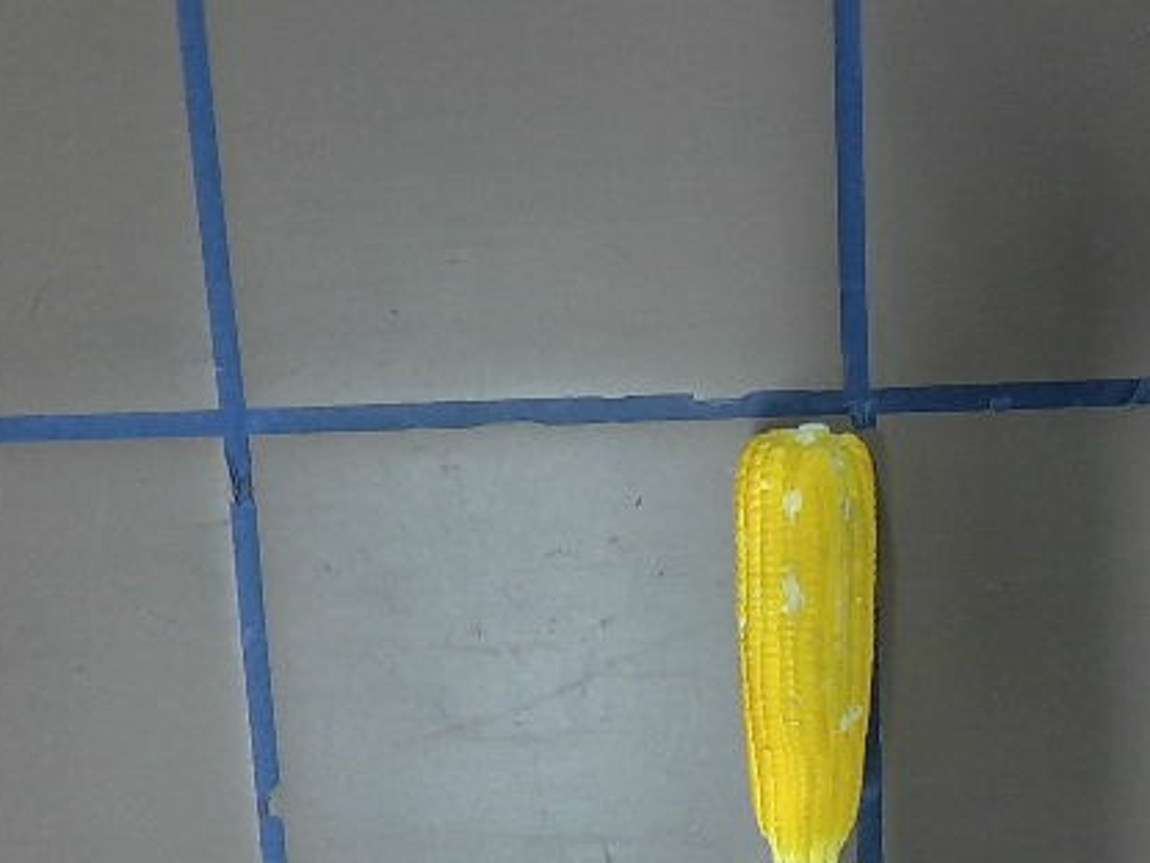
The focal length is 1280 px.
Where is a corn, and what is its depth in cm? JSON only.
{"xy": [803, 513], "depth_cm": 43.6}
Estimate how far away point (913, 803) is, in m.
0.506
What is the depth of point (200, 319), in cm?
48.1
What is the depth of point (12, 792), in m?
0.513
